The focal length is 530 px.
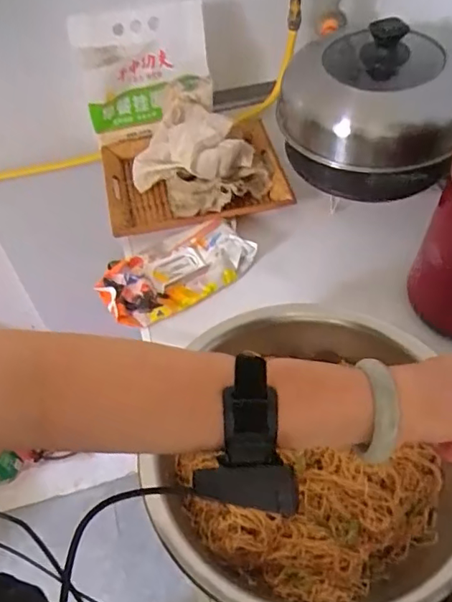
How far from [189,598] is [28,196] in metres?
1.37

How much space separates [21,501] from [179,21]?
4.014ft

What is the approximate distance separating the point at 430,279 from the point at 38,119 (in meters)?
0.80

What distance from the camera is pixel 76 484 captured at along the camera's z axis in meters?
1.44

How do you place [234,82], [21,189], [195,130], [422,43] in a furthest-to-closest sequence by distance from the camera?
[21,189] → [234,82] → [195,130] → [422,43]

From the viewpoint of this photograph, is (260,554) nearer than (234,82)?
Yes

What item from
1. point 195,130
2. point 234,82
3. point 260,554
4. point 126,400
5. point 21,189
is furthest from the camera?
point 21,189

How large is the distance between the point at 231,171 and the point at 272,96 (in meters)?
0.25

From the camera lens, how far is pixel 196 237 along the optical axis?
3.024 feet

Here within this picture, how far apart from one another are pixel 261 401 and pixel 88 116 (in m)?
0.89

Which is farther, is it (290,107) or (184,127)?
(184,127)

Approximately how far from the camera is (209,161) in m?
0.94

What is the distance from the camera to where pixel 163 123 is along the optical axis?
106.3 centimetres

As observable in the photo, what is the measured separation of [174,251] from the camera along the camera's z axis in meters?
0.93

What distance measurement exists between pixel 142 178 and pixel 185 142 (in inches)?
4.23

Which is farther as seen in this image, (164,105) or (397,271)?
(164,105)

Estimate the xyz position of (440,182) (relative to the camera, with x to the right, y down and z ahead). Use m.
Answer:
(0.322, -0.176, 0.830)

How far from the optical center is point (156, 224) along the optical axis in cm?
97.4

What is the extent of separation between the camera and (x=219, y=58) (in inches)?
46.73

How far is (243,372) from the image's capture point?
0.35 m

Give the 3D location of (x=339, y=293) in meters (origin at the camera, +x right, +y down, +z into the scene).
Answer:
(0.190, -0.010, 0.902)

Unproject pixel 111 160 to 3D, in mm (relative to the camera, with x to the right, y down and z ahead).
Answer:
(-230, -277, 1078)

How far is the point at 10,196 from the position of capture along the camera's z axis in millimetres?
1826
